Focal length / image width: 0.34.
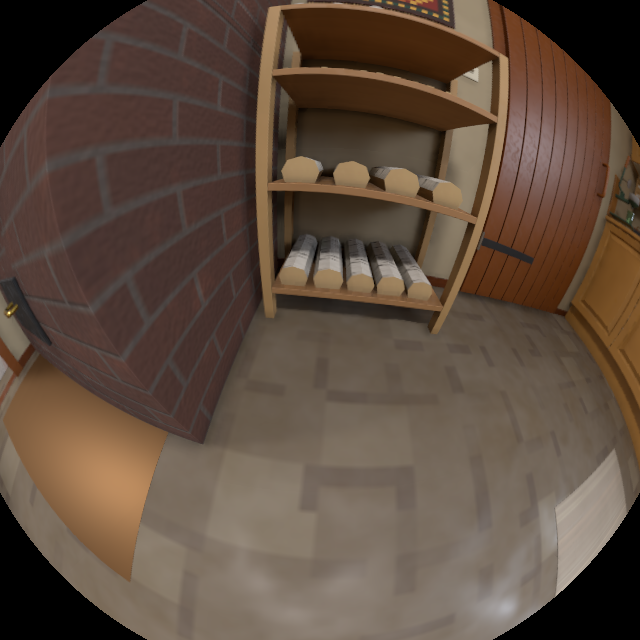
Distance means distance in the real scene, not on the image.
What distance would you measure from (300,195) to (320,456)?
0.859 meters

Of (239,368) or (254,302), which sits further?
(254,302)

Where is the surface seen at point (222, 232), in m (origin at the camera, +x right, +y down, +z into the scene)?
(-0.208, -0.187, 0.410)

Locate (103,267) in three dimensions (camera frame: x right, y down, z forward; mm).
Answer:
(-226, -55, 144)

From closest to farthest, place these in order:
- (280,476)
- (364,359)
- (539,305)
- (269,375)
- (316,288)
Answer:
1. (280,476)
2. (269,375)
3. (364,359)
4. (316,288)
5. (539,305)

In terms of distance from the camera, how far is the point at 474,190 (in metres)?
0.644

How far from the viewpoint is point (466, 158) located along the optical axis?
564mm

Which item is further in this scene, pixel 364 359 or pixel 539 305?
pixel 539 305

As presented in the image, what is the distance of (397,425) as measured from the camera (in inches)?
17.78

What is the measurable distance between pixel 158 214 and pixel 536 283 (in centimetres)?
159.2

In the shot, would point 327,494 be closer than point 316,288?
Yes

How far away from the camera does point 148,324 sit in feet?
0.760

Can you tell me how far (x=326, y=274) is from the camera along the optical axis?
2.032 feet

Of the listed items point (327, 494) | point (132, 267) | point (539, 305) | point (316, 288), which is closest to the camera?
point (132, 267)

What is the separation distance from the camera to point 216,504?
0.285 metres

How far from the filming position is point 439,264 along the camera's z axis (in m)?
0.896

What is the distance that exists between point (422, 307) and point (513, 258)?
712mm

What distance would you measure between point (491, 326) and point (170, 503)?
4.023ft

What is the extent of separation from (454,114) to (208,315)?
31.45 inches

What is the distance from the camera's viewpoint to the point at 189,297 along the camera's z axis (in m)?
0.330

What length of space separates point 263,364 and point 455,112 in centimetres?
86.5

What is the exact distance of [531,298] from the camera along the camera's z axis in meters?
0.882

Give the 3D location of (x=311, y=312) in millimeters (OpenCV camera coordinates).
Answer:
(-29, -26, 747)
